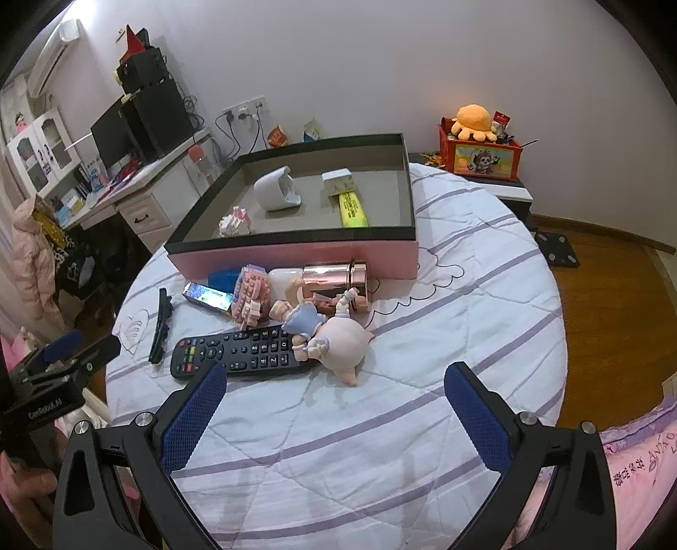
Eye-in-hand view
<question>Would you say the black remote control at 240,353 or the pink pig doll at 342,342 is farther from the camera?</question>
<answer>the black remote control</answer>
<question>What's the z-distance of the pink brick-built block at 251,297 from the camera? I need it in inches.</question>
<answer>approx. 8.3 inches</answer>
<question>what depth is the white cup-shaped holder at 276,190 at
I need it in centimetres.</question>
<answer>approx. 31.5 centimetres</answer>
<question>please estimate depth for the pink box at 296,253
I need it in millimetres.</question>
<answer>approx. 235 millimetres</answer>
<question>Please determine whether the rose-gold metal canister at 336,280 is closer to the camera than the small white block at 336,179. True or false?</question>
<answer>true</answer>
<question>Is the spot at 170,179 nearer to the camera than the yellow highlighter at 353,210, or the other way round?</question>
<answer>the yellow highlighter at 353,210</answer>
